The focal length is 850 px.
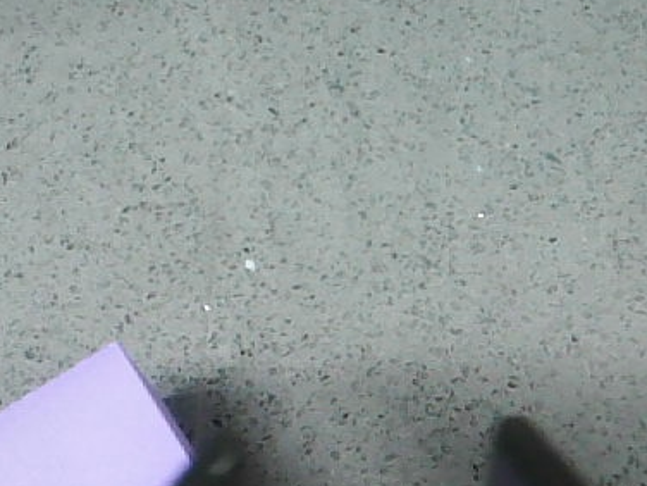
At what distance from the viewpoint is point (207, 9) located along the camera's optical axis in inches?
13.42

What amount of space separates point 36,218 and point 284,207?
0.283 ft

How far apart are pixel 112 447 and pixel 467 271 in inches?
5.37

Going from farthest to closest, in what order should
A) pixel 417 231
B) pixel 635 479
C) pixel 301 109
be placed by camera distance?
pixel 301 109 → pixel 417 231 → pixel 635 479

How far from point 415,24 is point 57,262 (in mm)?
163

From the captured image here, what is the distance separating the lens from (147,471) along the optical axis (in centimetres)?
20.9

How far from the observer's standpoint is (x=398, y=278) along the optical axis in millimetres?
292

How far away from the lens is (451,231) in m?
0.299

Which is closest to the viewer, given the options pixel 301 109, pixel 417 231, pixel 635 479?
pixel 635 479

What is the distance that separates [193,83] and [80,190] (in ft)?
0.194

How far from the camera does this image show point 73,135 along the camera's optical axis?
12.50 inches

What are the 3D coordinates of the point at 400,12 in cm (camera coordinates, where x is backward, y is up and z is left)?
(-33.9, 9.2, -3.1)

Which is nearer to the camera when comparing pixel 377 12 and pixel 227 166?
pixel 227 166

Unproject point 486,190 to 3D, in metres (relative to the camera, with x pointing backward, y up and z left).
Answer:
(-0.306, 0.019, -0.059)

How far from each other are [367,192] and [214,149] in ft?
0.193

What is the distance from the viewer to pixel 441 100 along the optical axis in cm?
32.2

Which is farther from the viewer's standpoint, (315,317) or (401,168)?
(401,168)

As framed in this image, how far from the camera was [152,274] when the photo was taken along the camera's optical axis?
11.59 inches

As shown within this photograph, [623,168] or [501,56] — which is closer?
[623,168]

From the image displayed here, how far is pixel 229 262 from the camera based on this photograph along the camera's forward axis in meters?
0.296

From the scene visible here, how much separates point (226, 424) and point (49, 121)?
0.133 m

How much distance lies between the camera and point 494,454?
0.326 ft

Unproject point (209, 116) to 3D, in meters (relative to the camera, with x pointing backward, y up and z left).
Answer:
(-0.320, 0.047, 0.043)
